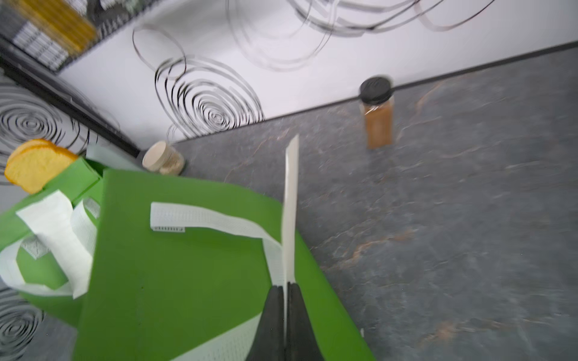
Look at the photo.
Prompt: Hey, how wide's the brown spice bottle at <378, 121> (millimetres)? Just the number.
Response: 41

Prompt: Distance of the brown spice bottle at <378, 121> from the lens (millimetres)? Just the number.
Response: 302

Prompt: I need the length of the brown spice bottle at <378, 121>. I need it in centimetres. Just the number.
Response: 10.6

